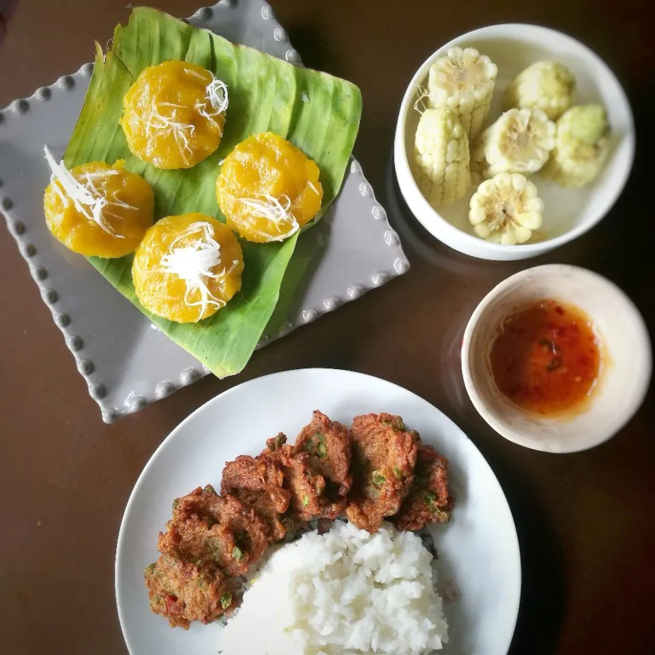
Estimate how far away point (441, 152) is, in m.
0.39
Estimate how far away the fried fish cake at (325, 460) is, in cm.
40.9
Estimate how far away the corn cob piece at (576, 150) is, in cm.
38.2
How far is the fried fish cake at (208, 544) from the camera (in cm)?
40.7
